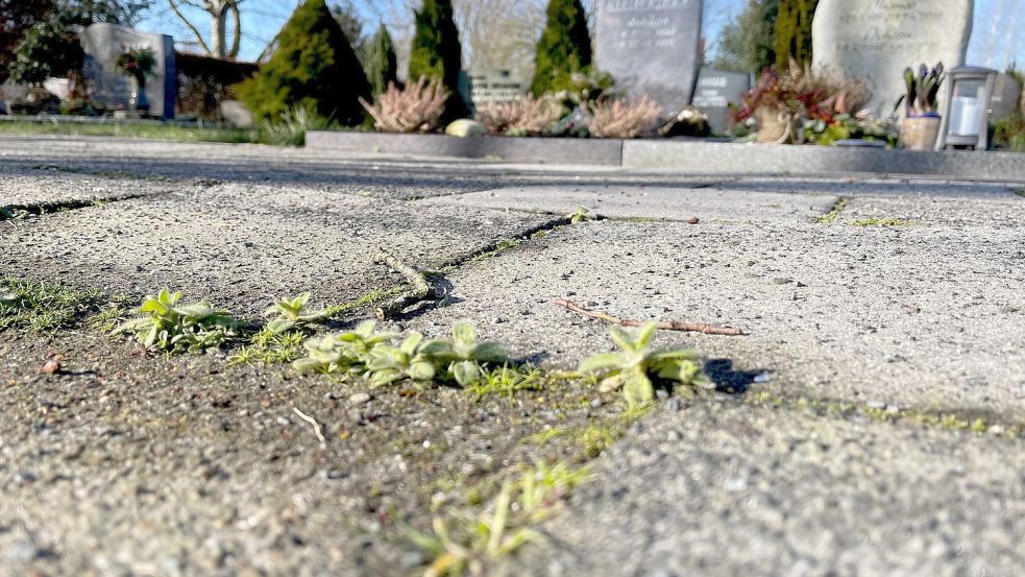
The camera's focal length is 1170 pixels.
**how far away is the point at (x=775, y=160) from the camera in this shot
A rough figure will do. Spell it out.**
Three hundred forty-six centimetres

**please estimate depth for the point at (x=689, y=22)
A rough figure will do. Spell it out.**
Four hundred fifty-four centimetres

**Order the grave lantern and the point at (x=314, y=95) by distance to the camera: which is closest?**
The grave lantern

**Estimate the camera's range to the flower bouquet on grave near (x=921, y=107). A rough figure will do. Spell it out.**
Three hundred seventy-three centimetres

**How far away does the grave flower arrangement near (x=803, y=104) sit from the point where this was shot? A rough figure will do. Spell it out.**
Three hundred seventy-three centimetres

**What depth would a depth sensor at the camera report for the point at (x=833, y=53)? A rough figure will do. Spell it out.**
Five hundred centimetres

